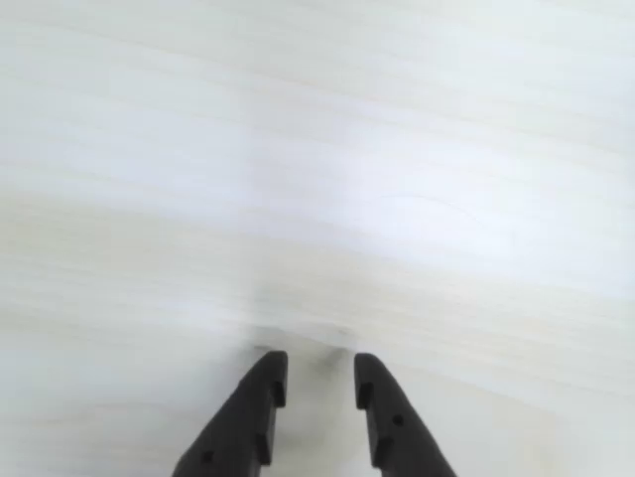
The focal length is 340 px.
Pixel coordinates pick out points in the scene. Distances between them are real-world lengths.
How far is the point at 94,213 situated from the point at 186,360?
0.205 ft

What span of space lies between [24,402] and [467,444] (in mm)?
165

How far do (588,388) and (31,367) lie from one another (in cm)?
21.0

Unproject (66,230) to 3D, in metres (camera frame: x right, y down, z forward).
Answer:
(-0.080, -0.011, 0.124)

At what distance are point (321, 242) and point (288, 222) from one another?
0.048ft

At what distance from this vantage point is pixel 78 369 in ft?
0.411

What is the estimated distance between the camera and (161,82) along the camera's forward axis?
0.408ft

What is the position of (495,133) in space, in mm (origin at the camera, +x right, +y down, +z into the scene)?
(77, -47, 129)

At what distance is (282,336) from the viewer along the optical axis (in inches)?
5.00

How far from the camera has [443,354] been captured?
13.0cm

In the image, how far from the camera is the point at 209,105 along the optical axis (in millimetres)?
125

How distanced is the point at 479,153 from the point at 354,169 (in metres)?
0.047

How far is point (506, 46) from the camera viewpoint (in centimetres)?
12.8

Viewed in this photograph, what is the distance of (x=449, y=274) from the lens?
0.129 metres

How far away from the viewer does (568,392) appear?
0.132m

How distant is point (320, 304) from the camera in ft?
0.420

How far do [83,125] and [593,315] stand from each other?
203 millimetres

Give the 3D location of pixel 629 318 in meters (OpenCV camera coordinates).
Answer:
(0.132, 0.022, 0.131)
